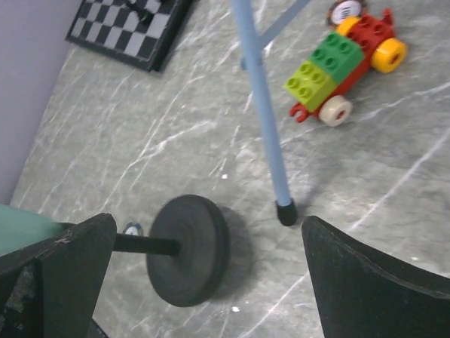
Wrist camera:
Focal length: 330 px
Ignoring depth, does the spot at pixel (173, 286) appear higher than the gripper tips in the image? No.
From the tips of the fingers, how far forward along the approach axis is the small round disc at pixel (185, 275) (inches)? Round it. Close to 2 inches.
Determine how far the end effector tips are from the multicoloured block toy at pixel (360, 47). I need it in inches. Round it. 9 inches away.
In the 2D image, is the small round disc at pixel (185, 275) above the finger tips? No.
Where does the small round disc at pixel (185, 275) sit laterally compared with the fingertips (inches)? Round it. About 1 inch left.
